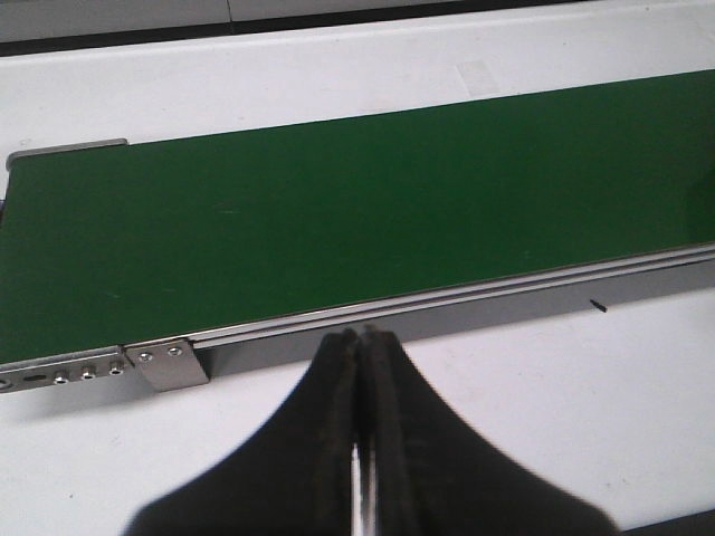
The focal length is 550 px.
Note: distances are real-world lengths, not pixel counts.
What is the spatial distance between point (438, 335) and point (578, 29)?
0.392 m

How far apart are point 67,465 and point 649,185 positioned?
411mm

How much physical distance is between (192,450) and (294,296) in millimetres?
117

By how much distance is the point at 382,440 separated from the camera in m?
0.079

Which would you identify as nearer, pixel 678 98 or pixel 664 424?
pixel 664 424

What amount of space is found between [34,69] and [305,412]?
0.561m

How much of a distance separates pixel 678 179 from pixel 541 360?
6.11 inches

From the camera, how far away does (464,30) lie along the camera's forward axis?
574mm

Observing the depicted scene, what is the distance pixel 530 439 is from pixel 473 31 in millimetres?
411

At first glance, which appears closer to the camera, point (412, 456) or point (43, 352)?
point (412, 456)

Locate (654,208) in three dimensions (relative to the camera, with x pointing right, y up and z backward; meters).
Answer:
(0.194, 0.023, -0.362)

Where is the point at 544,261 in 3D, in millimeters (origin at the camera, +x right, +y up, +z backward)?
(114, -11, -337)

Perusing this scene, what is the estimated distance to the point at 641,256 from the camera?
1.124 ft

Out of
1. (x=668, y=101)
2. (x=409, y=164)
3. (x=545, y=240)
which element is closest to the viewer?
(x=545, y=240)

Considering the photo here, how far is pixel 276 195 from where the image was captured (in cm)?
36.0

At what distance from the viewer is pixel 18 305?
0.311m

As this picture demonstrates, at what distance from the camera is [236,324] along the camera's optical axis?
310 mm

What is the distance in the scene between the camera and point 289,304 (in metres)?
0.317

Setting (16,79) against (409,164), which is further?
(16,79)

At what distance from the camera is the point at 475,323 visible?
0.391 meters

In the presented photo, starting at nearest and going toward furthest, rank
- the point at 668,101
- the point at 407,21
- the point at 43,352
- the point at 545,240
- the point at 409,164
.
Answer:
the point at 43,352
the point at 545,240
the point at 409,164
the point at 668,101
the point at 407,21

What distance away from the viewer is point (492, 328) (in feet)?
1.278

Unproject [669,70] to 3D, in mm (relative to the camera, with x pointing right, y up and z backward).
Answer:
(310, 172, -551)
